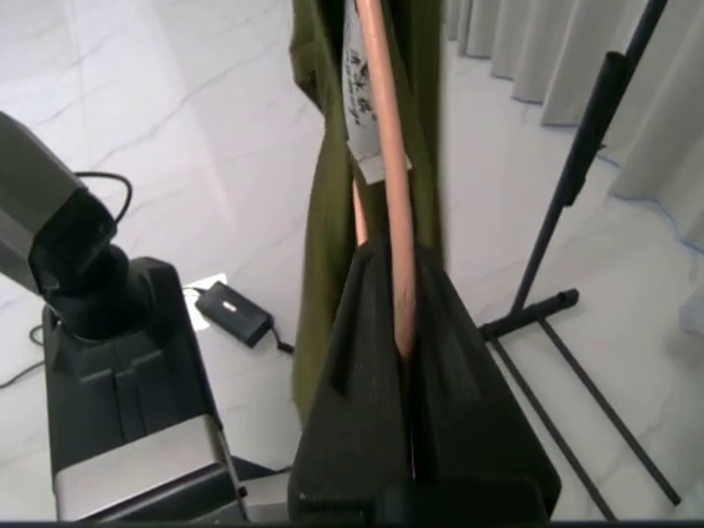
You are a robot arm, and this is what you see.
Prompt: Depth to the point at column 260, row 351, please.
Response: 1233 millimeters.

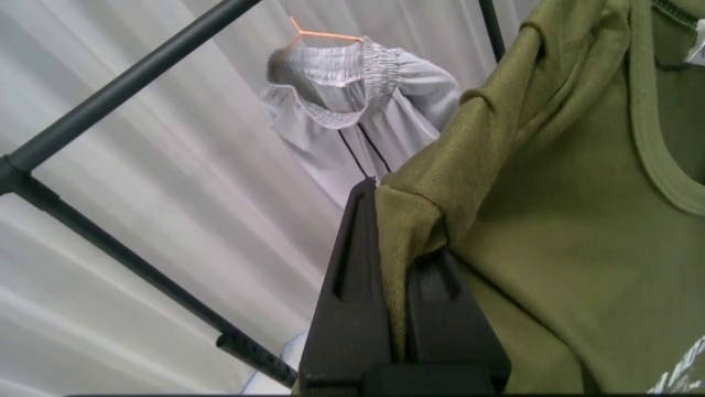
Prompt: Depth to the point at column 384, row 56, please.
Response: 481 millimeters.

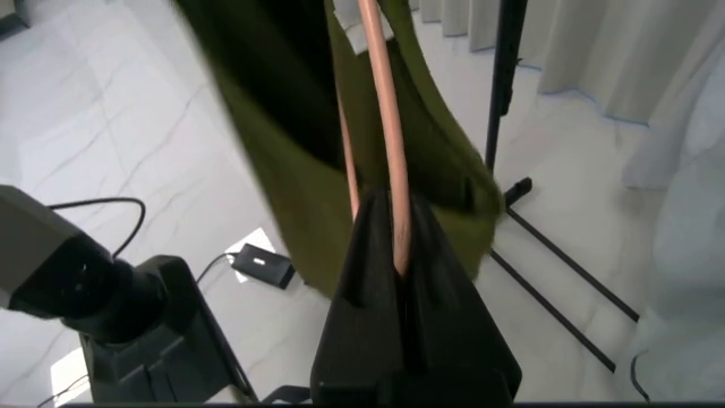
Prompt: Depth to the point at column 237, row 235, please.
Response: 1329 millimeters.

